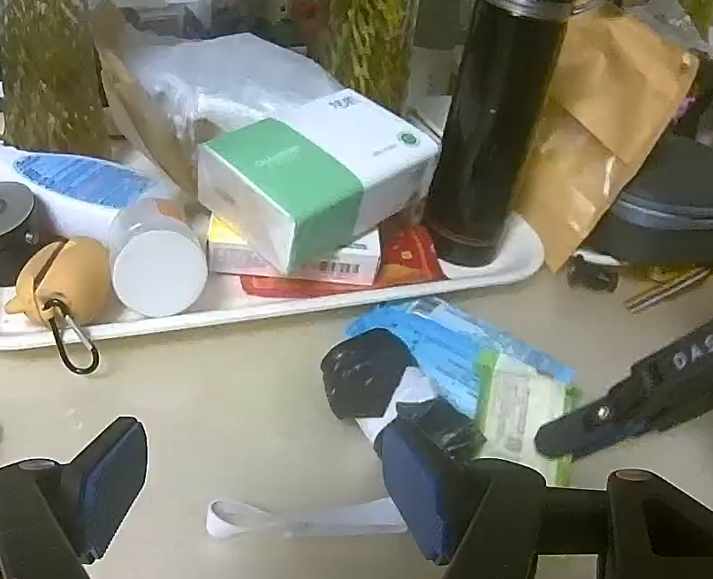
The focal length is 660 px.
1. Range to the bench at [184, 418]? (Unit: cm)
About 33.1 centimeters.
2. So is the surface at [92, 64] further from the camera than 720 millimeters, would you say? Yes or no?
No.
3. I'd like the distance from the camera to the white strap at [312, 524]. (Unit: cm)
About 29.5 centimeters.
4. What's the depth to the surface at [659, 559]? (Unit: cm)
About 7.2 centimeters.
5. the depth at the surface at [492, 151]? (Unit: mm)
About 433 millimeters.
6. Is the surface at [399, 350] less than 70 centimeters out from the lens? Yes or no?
Yes.
